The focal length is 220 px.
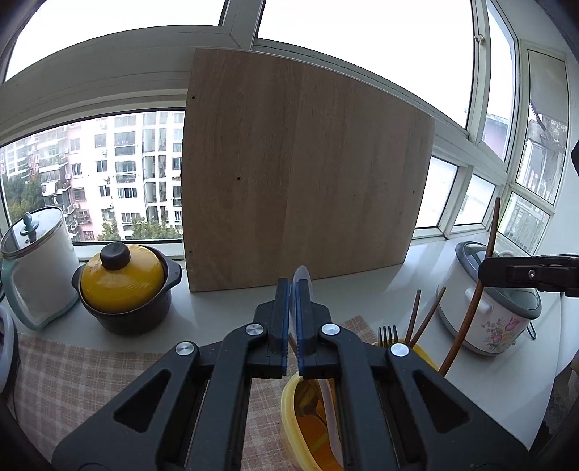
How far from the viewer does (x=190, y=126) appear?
0.275 meters

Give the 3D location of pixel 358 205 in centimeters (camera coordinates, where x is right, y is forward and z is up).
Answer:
(13.7, 43.8, 4.7)

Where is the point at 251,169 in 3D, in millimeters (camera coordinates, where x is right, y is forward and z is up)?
(-60, 333, 93)

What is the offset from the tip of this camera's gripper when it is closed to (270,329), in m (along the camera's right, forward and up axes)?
(-0.007, -0.051, -0.004)

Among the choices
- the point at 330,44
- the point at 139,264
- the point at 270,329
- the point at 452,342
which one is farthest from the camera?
the point at 330,44

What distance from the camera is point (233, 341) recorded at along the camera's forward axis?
0.231ft

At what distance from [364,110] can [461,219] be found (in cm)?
98.1

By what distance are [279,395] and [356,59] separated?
67.1 centimetres

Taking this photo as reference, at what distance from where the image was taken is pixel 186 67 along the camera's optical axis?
0.249m

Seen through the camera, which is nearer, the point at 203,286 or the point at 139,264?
the point at 139,264

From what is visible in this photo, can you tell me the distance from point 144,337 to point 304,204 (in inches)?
13.89

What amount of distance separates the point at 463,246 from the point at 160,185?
0.675m

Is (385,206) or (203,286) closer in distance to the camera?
(203,286)

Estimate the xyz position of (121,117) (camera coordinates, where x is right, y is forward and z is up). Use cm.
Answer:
(-32.4, 29.4, 21.2)

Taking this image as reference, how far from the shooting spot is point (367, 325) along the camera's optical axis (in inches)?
14.04

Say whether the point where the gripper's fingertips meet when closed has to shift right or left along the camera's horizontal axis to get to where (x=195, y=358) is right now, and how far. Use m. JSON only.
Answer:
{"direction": "left", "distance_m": 0.032}

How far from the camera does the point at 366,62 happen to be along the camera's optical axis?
0.416 metres

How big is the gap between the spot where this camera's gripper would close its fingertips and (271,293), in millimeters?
300

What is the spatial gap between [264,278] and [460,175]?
2.830ft

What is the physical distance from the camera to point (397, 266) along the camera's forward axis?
22.23 inches

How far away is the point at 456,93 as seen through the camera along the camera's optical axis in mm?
546

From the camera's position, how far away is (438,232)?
80.7cm

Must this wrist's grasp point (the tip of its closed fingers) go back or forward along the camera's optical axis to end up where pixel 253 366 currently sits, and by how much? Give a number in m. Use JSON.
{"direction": "back", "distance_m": 0.065}

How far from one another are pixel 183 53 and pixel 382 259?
0.612 m

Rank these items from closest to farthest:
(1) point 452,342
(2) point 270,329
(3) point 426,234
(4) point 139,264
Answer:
(2) point 270,329 → (4) point 139,264 → (1) point 452,342 → (3) point 426,234

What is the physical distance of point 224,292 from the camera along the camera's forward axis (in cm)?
39.5

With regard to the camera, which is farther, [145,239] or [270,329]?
[145,239]
